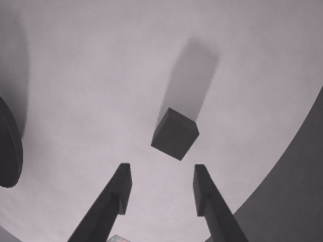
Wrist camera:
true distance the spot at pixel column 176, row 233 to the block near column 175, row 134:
22.4 centimetres.
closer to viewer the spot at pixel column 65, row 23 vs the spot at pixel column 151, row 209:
The spot at pixel column 65, row 23.
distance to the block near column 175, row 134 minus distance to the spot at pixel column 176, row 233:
-10.8 centimetres.
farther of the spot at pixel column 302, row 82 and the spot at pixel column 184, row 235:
The spot at pixel column 184, row 235.
